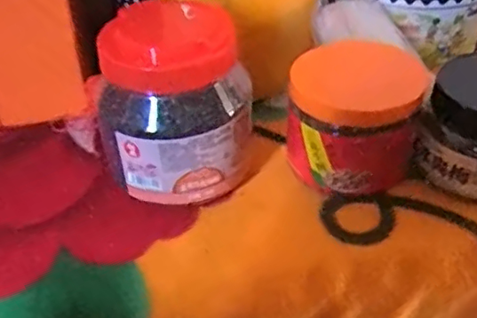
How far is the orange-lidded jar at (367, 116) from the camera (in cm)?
46.0
